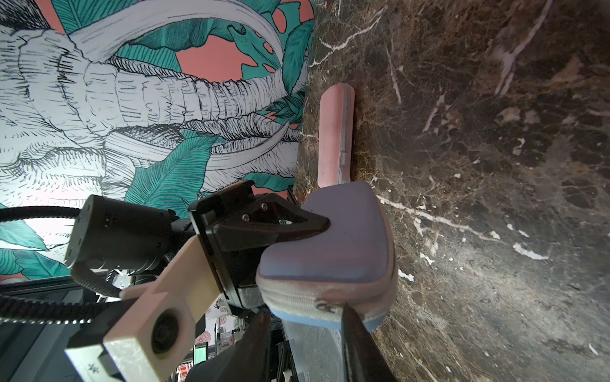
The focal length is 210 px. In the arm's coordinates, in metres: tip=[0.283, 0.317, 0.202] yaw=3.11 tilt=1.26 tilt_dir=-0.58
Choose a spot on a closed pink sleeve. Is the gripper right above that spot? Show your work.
Closed pink sleeve: pixel (331, 132)
Spot straight below the gripper: (364, 307)
Offset right in the image ≈ -0.232 m
Offset up in the image ≈ 0.170 m
Image right, in the arm's axes = (cos(yaw), sin(yaw)) = (cos(3.11), sin(3.11)) = (-1.000, 0.032)
Image up, in the arm's axes = (-sin(yaw), cos(yaw)) = (-0.032, -1.000)
Move = offset right * image right + offset up * image up = -0.232 * (-1.000, 0.032) + 0.170 * (-0.032, -1.000) = (0.227, -0.177) m
Target = tip + move = (0.283, 0.317) + (0.227, -0.177) = (0.510, 0.140) m
Distance to move = sqrt(0.227^2 + (-0.177)^2) = 0.288 m
Lined up (within 0.02 m)? 0.288 >= 0.02, so no
